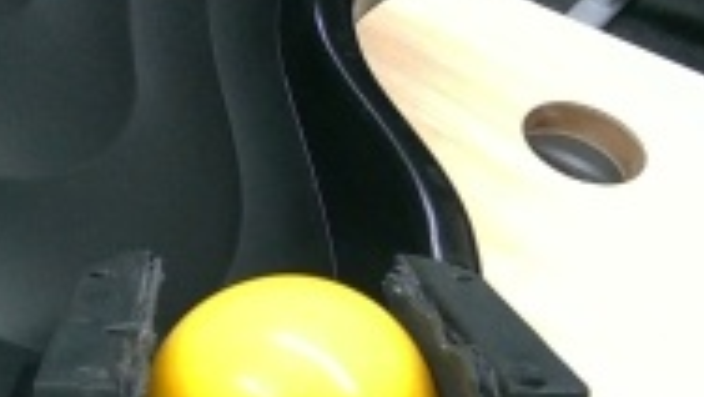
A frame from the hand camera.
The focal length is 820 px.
(1) Checking: how far is pixel (440, 121) from my camera right now? Reply in plain English.
Solution: Looks like 13.7 inches.
(2) Is pixel (589, 88) less than 10 inches away from where the picture was taken? Write 1 for yes and 0 for no.
Solution: 0
(3) dist pixel (638, 335) to pixel (211, 353)? Reply in plain English.
Solution: That's roughly 9.2 inches.
(4) Next, the distance between pixel (440, 121) and pixel (645, 181). Reply in plain English.
Solution: Approximately 3.2 inches.
(5) From the viewpoint of this shot, is pixel (211, 353) under 5 inches away? Write 1 for yes and 0 for no.
Solution: 1
(6) Estimate how far from the lens pixel (645, 181) is. Reply in plain English.
Solution: 13.6 inches.
(7) Using depth, how far is pixel (447, 275) from pixel (589, 88)? Reply in plain English.
Solution: roughly 11.9 inches
(8) Tell me the distance from the camera to pixel (196, 391). Reply in plain English.
Solution: Roughly 3.1 inches from the viewpoint.
